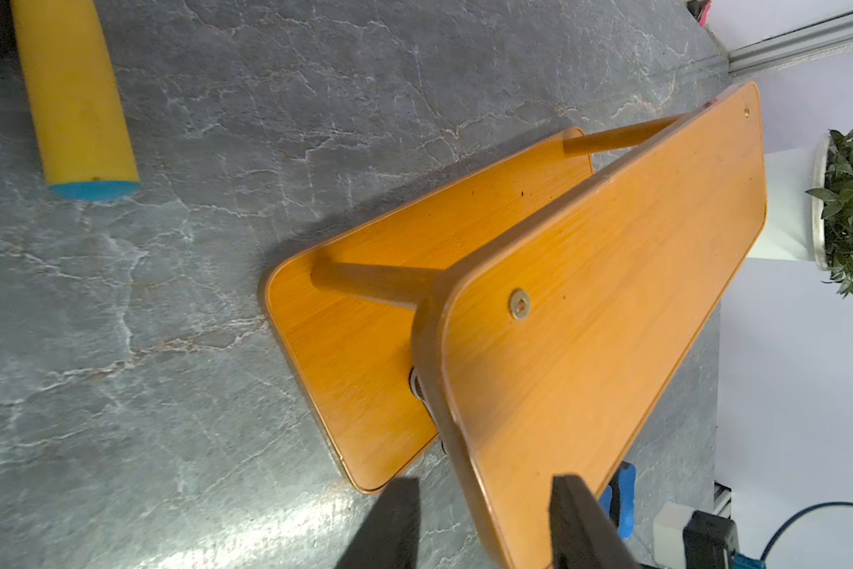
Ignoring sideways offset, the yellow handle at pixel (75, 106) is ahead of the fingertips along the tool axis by 8.4 centimetres.
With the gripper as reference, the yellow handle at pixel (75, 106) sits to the left.
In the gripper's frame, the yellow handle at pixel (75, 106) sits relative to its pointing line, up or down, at 7.1 centimetres up.
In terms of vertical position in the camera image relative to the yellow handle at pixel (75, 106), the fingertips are further down.
